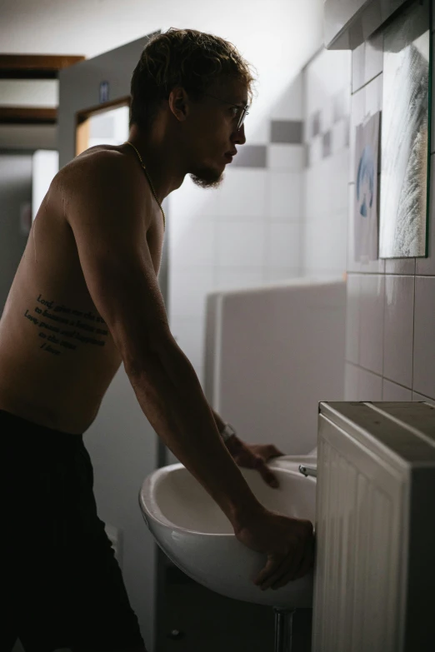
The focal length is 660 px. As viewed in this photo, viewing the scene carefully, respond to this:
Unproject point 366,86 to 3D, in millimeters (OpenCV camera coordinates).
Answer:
(302, -487, 1336)

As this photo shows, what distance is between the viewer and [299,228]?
9.36 feet

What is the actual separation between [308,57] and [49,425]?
7.05 feet

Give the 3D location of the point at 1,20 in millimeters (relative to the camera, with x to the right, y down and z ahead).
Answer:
(-834, -1180, 2541)

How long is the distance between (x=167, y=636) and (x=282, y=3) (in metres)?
2.27

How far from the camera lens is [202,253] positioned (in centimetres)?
280

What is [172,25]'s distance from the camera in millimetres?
2602

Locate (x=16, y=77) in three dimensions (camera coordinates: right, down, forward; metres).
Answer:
(-0.86, -1.06, 2.81)

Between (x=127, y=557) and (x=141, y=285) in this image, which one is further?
(x=127, y=557)

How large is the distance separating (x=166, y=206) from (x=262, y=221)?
432 mm

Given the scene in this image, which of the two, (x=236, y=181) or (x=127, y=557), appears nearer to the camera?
(x=127, y=557)

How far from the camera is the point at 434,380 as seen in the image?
1027mm

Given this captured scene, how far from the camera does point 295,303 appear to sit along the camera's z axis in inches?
78.1

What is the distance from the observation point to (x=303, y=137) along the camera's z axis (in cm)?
279

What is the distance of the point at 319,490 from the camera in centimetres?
84

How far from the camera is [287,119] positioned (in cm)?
279

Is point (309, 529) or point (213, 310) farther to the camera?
point (213, 310)

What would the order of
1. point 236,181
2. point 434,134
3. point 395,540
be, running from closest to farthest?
point 395,540 → point 434,134 → point 236,181

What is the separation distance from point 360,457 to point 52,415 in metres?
0.61

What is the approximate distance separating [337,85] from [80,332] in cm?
162

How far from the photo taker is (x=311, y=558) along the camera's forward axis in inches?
33.6

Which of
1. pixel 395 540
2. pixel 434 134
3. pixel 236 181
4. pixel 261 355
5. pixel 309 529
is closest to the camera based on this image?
pixel 395 540

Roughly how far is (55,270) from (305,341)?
3.47ft
